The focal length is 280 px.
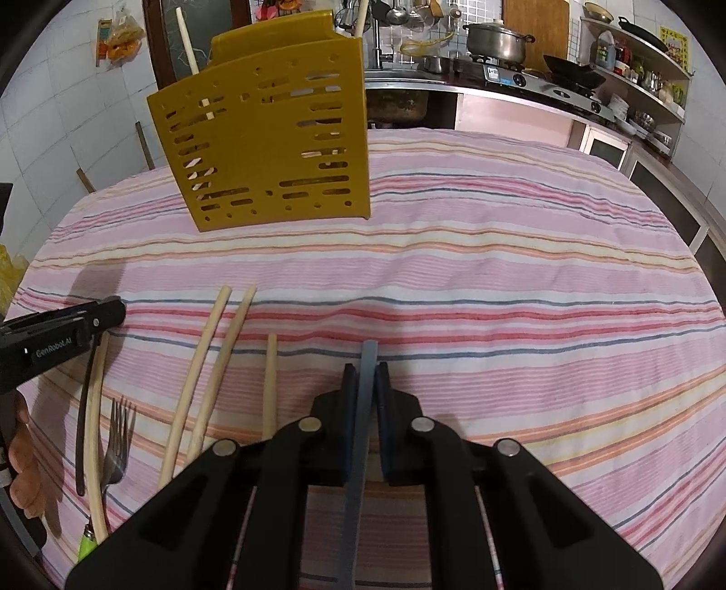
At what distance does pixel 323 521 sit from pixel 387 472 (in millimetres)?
52

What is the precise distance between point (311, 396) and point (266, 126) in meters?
0.161

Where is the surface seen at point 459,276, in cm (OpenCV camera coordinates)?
(5.6, -1.2, 15.7)

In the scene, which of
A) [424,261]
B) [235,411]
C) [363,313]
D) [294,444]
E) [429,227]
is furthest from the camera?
[429,227]

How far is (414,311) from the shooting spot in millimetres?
144

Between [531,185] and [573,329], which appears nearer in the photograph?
[573,329]

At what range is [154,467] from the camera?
92 mm

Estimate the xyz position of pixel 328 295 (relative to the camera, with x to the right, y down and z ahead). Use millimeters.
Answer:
(-20, -1, 154)

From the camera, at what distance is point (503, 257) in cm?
16.5

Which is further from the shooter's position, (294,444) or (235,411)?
(235,411)

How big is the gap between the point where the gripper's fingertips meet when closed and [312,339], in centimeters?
3.2

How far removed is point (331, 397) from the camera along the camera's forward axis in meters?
0.094

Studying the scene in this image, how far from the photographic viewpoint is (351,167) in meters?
0.174

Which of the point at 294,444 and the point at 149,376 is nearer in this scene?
the point at 294,444

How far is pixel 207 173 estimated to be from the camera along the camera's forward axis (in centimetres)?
17.1

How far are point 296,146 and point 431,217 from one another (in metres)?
0.106

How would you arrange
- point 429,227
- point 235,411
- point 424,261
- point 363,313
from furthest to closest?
1. point 429,227
2. point 424,261
3. point 363,313
4. point 235,411

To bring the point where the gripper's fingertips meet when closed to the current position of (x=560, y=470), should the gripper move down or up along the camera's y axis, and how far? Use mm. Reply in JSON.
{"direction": "down", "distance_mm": 43}

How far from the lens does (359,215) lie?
0.202 m

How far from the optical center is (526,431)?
0.331 ft

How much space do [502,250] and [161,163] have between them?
6.515 ft

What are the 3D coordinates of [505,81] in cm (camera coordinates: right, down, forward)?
(49.8, -76.2, 66.5)

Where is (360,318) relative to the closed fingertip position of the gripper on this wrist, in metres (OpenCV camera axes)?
(-0.003, -0.026, 0.013)

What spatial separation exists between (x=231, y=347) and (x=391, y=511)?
0.363 feet

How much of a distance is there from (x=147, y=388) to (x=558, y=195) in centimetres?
36.6

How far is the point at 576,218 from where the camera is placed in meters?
0.193

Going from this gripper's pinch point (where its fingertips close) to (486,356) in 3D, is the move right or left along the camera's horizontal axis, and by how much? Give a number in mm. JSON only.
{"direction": "right", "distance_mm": 59}
